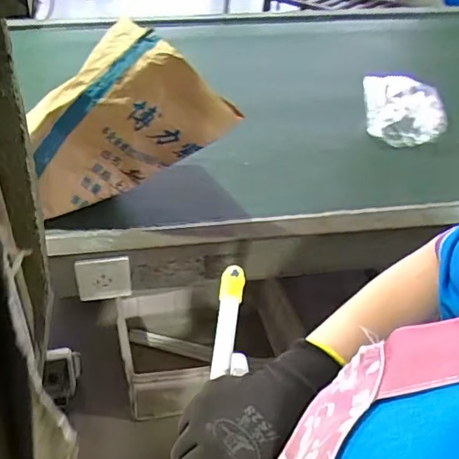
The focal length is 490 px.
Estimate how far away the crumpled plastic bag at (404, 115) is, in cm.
112.4
